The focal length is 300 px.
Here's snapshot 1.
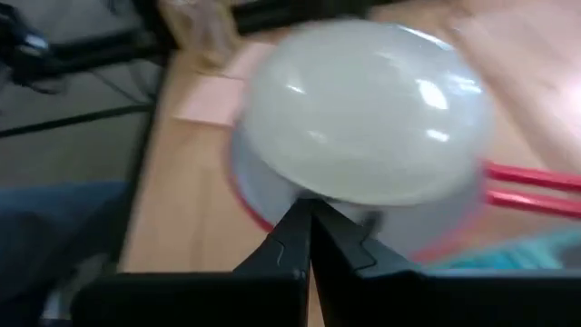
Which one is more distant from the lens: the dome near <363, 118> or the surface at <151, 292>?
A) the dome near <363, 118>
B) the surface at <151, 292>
A
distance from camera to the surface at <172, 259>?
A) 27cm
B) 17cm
A
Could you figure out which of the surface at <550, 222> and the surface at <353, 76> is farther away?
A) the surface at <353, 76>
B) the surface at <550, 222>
B
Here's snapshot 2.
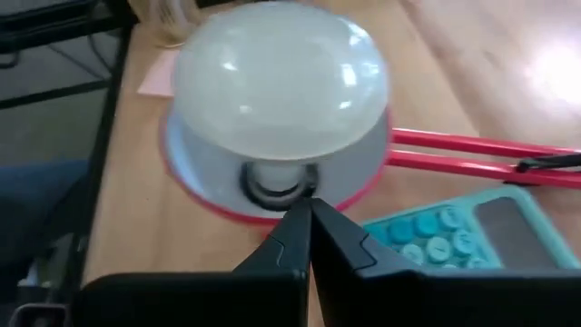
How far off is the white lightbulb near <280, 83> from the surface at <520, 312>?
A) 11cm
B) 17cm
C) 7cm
A
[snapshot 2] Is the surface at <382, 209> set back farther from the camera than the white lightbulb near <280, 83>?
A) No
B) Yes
B
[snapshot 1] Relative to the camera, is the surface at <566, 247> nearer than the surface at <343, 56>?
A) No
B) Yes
A
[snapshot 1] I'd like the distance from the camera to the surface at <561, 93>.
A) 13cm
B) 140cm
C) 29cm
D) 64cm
C
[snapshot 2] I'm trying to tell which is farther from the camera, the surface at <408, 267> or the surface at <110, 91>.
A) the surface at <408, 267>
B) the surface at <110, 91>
B
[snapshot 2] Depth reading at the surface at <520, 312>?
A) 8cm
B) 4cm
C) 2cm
B
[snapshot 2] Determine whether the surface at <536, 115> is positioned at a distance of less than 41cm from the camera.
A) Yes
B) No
A
